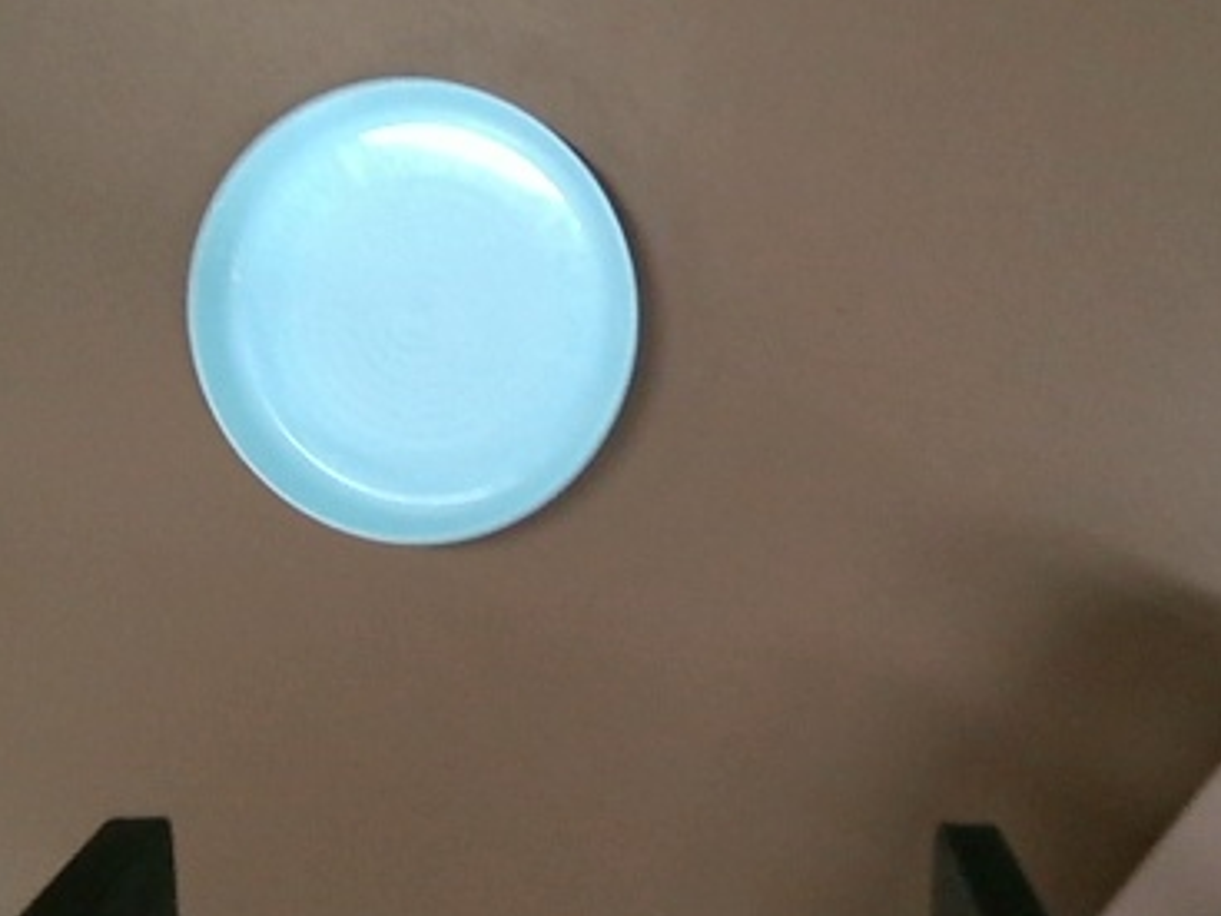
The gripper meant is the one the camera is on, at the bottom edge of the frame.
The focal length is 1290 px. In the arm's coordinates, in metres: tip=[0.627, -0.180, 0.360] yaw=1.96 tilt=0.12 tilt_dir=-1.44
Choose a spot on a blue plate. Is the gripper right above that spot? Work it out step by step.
Blue plate: at (416, 313)
Where the gripper would land: (710, 508)
Offset right in the picture ≈ -0.119 m
Offset up in the picture ≈ 0.081 m
Picture right, in the arm's axes = (cos(yaw), sin(yaw)) = (cos(1.96), sin(1.96)) = (-0.379, 0.925)
Picture up, in the arm's axes = (-sin(yaw), cos(yaw)) = (-0.925, -0.379)
Move = offset right · picture right + offset up · picture up = -0.119 · (-0.379, 0.925) + 0.081 · (-0.925, -0.379) = (-0.030, -0.141) m
New position = tip + move = (0.627, -0.180) + (-0.030, -0.141) = (0.597, -0.321) m
Length of the move = √((-0.030)² + (-0.141)²) = 0.144 m
Lined up (within 0.02 m)? 0.144 ≥ 0.02, so no
